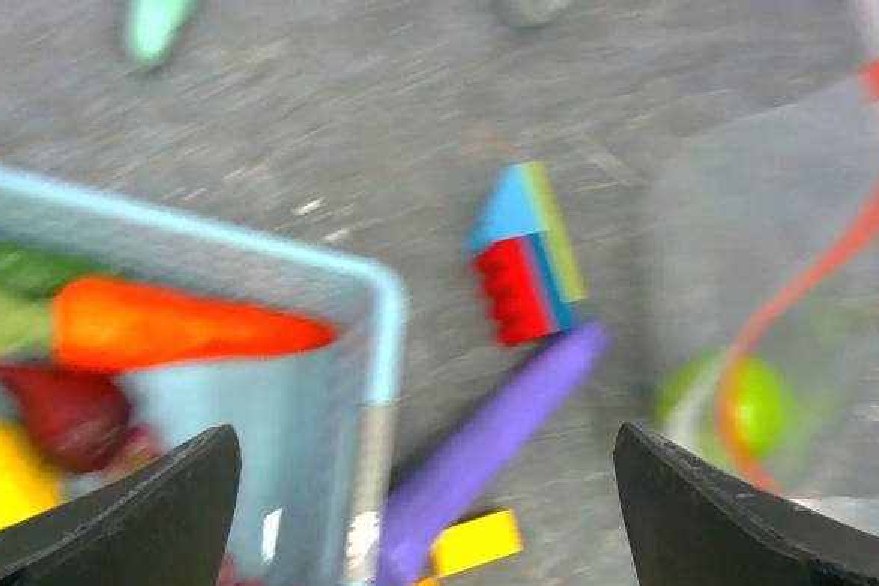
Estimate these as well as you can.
What lateral correction lines the TCP up with the light-blue basket @ x=382, y=299?
Answer: left: 0.022 meters
What lateral correction lines the TCP up with the carrot @ x=164, y=323?
Answer: left: 0.120 meters
How far forward along the gripper's pointing direction does the carrot @ x=164, y=323 sit relative to the gripper's fingertips?
Answer: ~0.121 meters
